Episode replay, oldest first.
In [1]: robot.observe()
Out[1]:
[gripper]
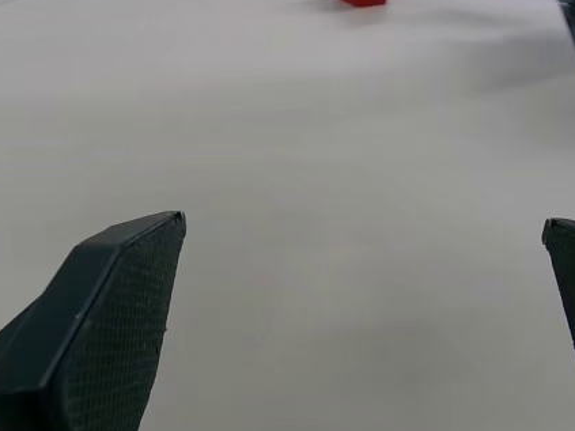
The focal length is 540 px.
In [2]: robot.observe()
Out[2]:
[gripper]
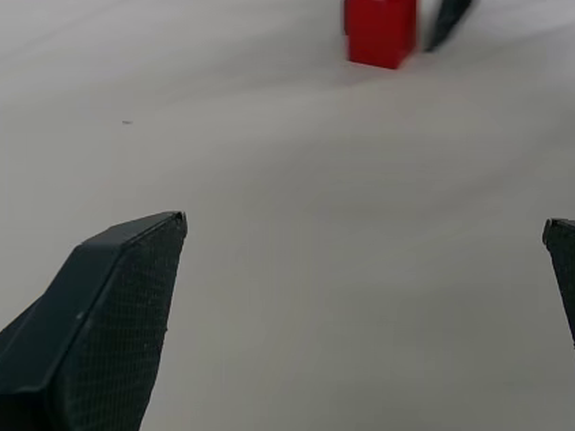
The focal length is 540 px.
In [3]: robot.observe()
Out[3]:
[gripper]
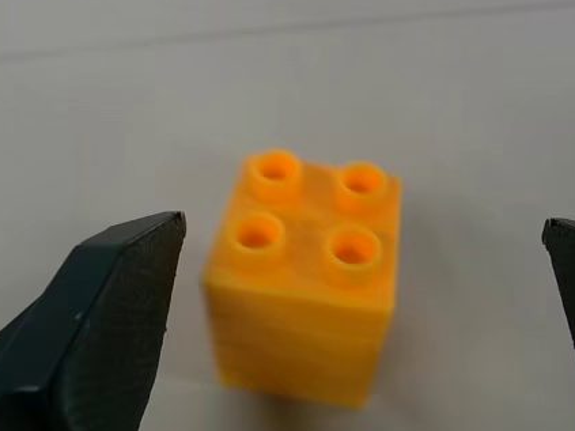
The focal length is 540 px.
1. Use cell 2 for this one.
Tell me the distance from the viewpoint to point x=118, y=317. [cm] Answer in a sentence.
The distance from the camera to point x=118, y=317 is 7.2 cm.
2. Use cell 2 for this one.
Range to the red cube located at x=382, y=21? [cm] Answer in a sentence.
The camera is separated from the red cube located at x=382, y=21 by 29.0 cm.
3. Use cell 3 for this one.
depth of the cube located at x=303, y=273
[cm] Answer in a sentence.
Seen from the camera, the cube located at x=303, y=273 lies at a depth of 9.6 cm.
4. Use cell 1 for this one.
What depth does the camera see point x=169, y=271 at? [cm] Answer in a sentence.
The camera is separated from point x=169, y=271 by 9.7 cm.
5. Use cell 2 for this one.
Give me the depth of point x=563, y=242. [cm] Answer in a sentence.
Seen from the camera, point x=563, y=242 lies at a depth of 9.3 cm.
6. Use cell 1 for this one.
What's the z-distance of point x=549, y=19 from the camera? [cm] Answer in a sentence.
From where the picture was taken, point x=549, y=19 is about 41.4 cm away.
